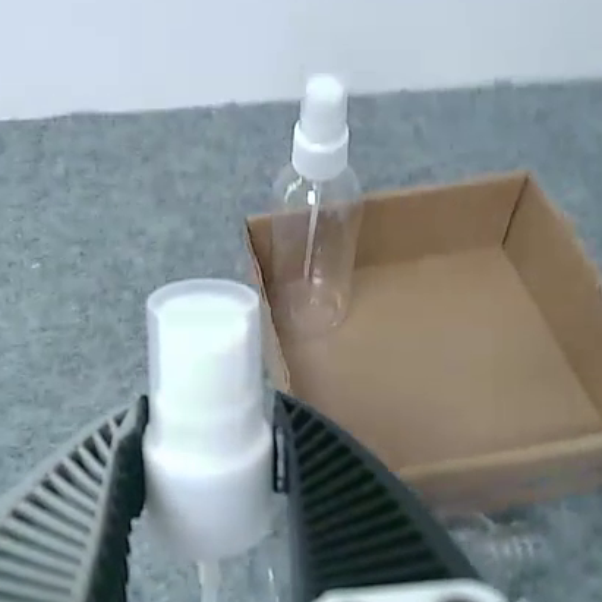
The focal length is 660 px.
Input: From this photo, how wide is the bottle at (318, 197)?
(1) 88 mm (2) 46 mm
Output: (2)
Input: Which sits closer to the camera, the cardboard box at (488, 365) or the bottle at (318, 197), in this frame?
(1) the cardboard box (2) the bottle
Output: (2)
